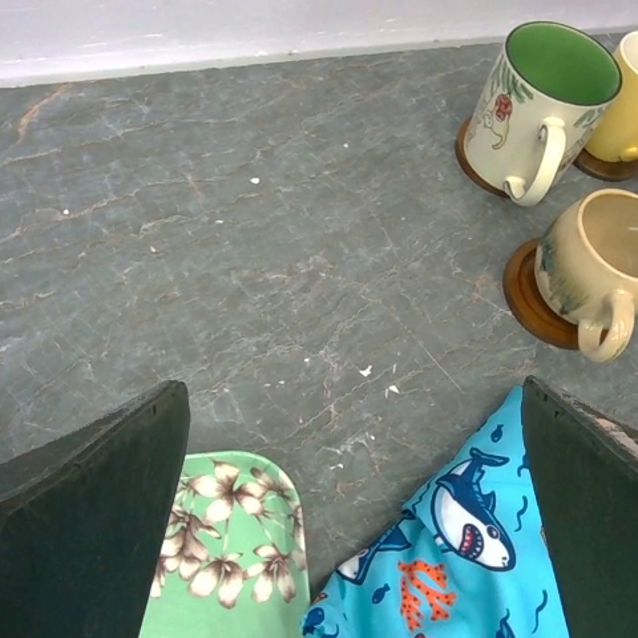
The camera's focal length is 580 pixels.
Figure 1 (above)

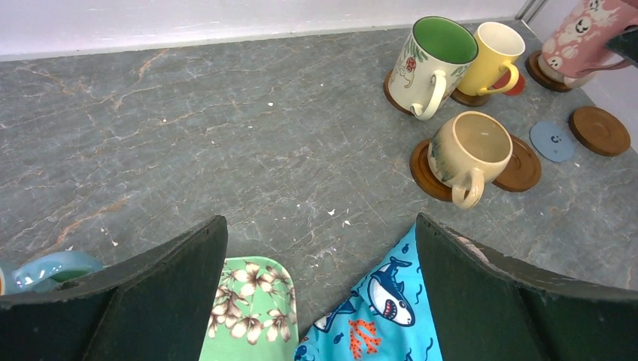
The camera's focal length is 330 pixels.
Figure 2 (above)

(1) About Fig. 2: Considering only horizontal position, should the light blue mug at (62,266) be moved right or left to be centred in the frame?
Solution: right
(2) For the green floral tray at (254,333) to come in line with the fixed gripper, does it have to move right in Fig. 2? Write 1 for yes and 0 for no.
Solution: 1
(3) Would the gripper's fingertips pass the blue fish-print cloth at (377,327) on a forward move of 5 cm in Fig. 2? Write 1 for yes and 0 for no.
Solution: 1
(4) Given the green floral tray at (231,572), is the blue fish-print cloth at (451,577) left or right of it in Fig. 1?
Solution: right
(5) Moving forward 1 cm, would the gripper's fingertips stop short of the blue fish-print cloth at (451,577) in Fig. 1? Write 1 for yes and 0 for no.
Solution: 1
